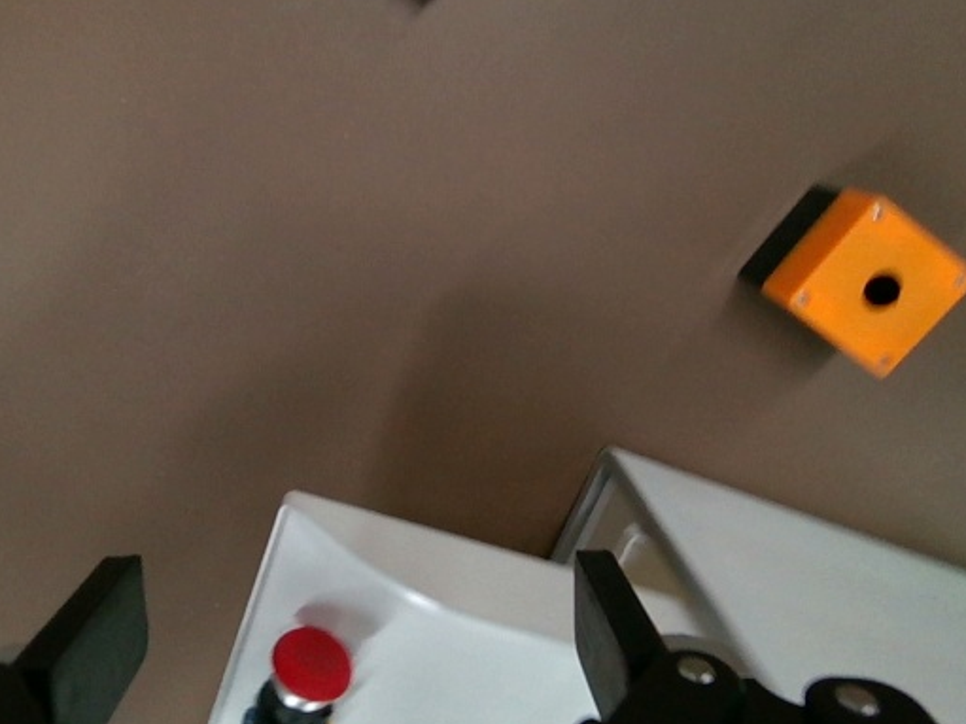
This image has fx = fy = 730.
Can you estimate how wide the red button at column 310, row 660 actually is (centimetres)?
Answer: 3.6cm
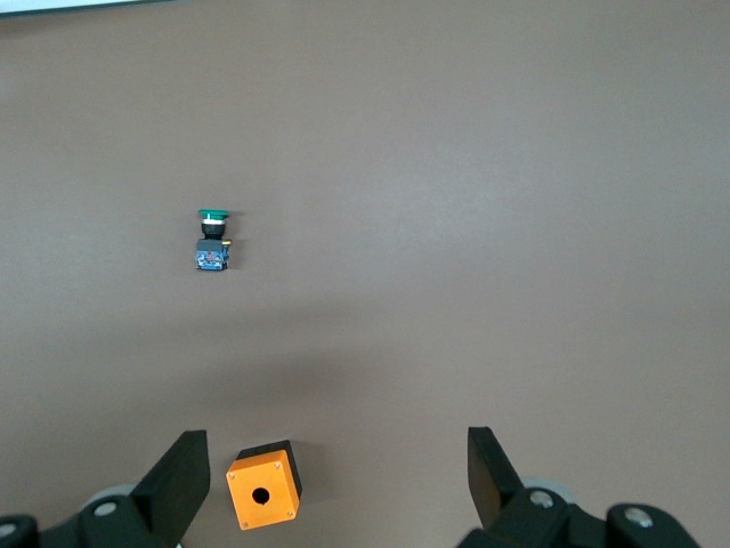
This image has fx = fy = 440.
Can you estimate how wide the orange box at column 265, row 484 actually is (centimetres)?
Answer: 8.5cm
